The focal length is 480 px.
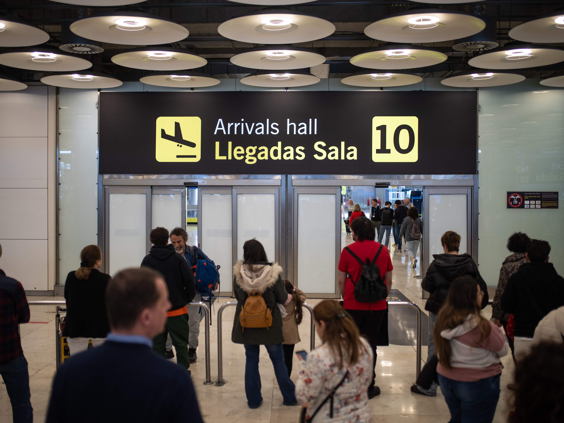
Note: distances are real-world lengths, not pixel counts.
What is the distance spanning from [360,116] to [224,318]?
4647 mm

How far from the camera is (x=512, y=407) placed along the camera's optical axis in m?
1.63

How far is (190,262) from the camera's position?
5988mm

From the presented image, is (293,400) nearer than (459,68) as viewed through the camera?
Yes

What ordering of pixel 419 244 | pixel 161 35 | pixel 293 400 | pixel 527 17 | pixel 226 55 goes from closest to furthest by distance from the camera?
1. pixel 293 400
2. pixel 161 35
3. pixel 527 17
4. pixel 226 55
5. pixel 419 244

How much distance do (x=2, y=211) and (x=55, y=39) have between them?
3.60 metres

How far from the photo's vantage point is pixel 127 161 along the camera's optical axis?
9.62 meters

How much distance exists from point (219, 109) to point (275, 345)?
6283 millimetres

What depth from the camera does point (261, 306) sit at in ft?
13.9

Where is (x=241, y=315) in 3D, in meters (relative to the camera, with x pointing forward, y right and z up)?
(4.30, -0.36, -0.93)

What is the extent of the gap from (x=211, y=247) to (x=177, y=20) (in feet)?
14.2

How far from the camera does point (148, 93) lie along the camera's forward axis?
9633 millimetres

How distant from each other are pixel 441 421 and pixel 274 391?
1.67 meters

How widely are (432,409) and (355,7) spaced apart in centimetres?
637

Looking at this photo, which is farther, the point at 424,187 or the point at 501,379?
the point at 424,187

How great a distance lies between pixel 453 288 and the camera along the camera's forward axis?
3.09 metres

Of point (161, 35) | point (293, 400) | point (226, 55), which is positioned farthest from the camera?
point (226, 55)

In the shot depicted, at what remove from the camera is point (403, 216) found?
15.2 metres

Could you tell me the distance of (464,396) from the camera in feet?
10.2

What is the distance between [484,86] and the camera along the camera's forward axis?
8.79 m

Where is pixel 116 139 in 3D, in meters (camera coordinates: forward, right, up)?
(9.62, -3.29, 1.44)

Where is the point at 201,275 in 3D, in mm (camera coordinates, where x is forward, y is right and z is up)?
(5973, -991, -789)
